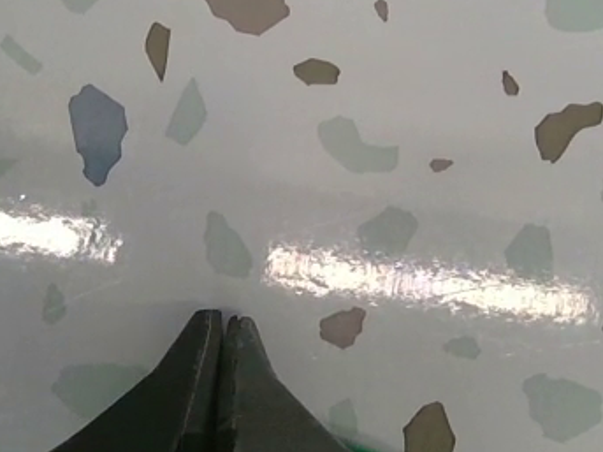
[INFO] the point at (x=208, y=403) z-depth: 4 inches
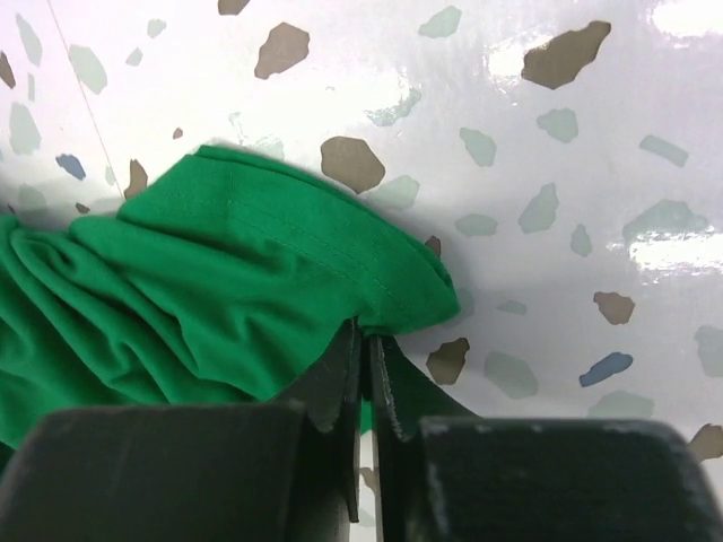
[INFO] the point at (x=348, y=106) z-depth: 5 inches
